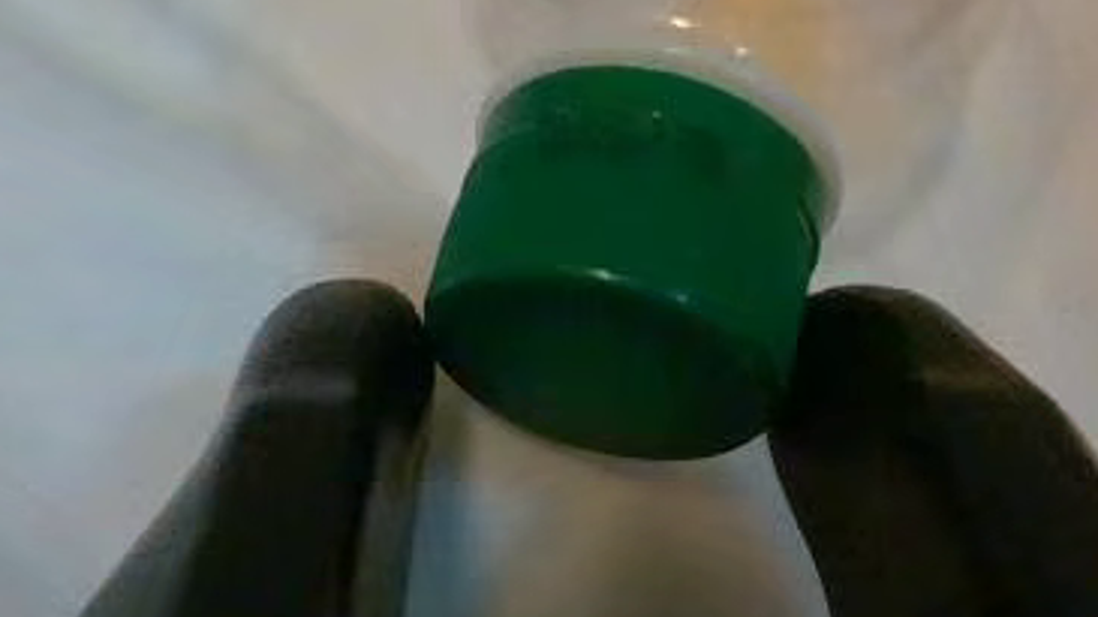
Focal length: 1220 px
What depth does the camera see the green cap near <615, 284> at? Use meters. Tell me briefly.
The z-distance from the camera to the green cap near <615, 284> is 0.088 m.
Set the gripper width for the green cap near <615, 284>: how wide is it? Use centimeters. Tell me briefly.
A gripper closing on the green cap near <615, 284> needs an opening of about 2.9 cm.
